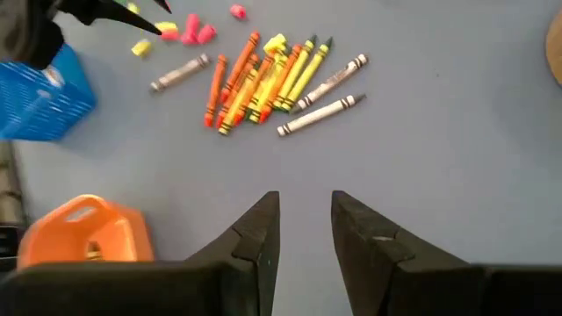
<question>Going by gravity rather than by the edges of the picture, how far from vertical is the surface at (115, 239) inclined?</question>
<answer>88°</answer>
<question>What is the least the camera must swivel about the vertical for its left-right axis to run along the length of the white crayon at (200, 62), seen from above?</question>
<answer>20°</answer>
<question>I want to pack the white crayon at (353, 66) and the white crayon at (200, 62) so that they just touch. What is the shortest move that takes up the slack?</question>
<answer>128 mm</answer>
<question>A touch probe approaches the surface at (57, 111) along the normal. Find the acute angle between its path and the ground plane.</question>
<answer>8°</answer>
